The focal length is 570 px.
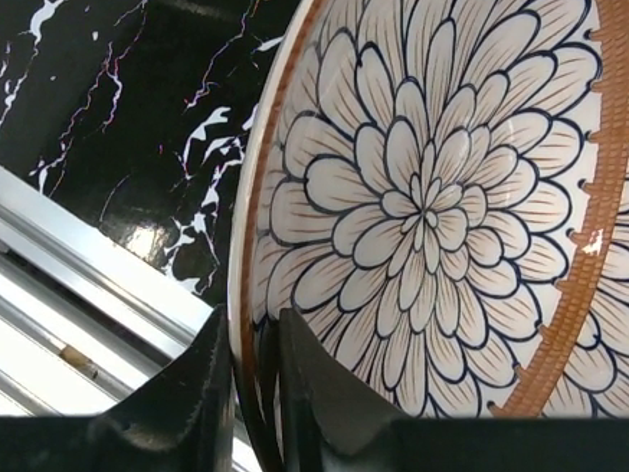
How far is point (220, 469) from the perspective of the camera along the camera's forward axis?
0.288ft

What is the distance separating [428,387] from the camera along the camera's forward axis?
20.0cm

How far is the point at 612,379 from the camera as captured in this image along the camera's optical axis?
240 mm

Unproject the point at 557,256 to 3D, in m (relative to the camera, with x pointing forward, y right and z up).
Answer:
(0.229, 0.095, -0.008)

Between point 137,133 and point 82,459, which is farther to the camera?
point 137,133

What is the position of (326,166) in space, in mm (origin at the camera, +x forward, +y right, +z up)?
(151, 3, 18)

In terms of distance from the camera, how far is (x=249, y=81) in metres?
0.274

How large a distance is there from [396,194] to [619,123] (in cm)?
10.2

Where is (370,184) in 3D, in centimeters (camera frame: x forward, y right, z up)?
(17.0, 1.6, 1.5)

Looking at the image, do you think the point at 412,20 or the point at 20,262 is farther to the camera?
the point at 20,262

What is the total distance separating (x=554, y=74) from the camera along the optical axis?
0.212m

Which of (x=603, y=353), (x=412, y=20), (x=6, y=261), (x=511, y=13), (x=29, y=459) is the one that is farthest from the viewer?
(x=6, y=261)

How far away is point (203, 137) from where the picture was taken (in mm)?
272

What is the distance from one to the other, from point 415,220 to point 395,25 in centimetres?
6.8

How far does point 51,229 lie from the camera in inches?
10.53

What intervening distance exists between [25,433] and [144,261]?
243 mm

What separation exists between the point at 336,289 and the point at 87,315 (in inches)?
6.08

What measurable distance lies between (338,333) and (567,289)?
0.358 ft

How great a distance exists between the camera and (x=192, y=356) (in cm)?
10.5

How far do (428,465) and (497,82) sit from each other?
187 millimetres

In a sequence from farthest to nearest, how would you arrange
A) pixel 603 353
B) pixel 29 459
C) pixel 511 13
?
pixel 603 353 > pixel 511 13 > pixel 29 459

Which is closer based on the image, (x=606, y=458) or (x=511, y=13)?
(x=606, y=458)

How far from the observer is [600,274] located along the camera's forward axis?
0.767 feet
